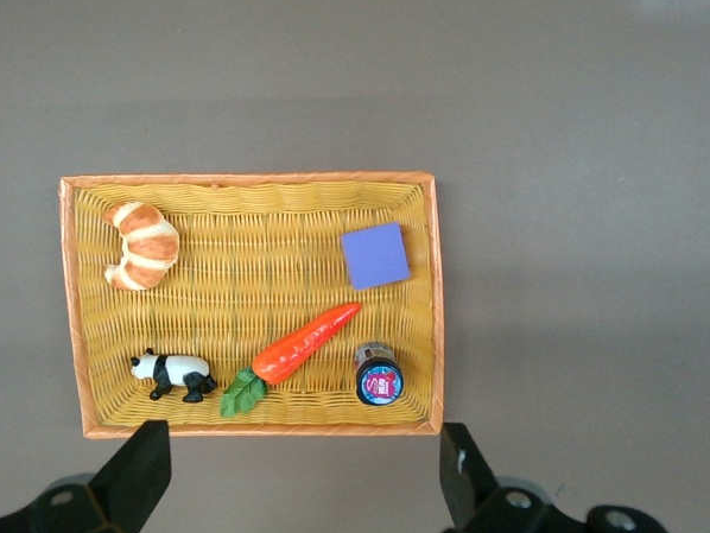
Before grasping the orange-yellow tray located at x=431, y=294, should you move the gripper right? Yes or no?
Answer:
yes
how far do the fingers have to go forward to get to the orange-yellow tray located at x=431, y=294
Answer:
Approx. 13 inches.
